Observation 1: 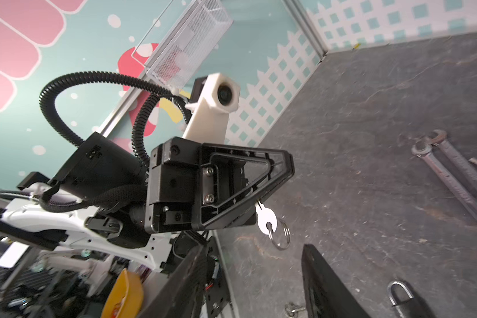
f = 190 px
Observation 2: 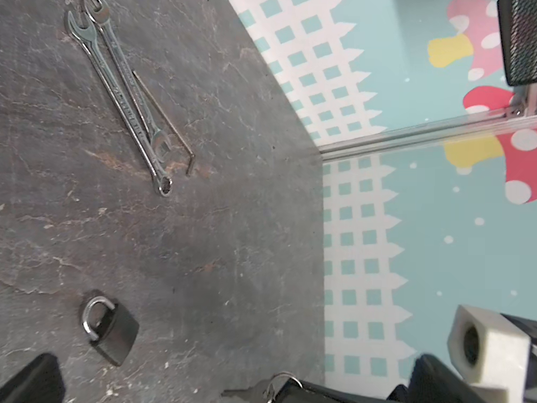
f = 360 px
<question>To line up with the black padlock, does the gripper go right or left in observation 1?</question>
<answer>Right.</answer>
